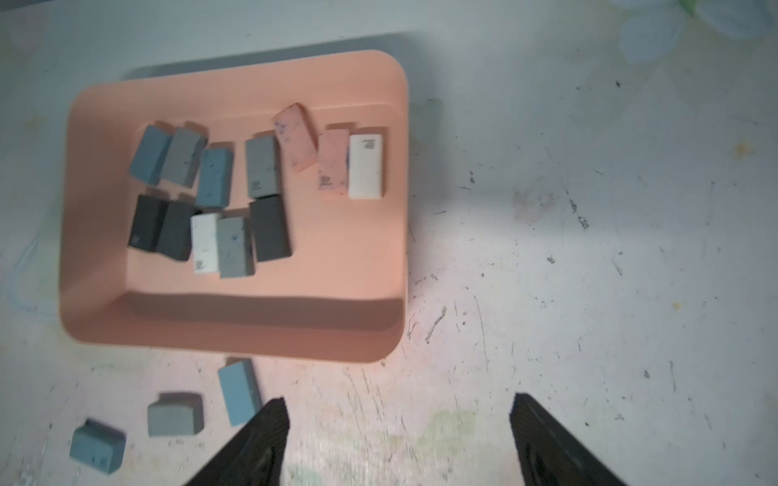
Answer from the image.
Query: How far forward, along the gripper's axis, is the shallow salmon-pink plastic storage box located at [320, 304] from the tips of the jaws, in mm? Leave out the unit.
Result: 114
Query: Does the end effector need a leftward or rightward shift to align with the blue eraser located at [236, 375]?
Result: left
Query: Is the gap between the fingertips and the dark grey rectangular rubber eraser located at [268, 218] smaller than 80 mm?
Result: nope
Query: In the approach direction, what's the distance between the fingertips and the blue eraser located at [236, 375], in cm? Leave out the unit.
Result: 9.1
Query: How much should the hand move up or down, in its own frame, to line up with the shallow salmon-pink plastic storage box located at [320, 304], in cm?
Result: 4.6 down
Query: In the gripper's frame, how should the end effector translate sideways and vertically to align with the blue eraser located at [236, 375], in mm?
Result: 126 to the left, then 94 down
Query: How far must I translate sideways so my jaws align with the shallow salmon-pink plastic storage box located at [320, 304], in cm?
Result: 5.8 to the left
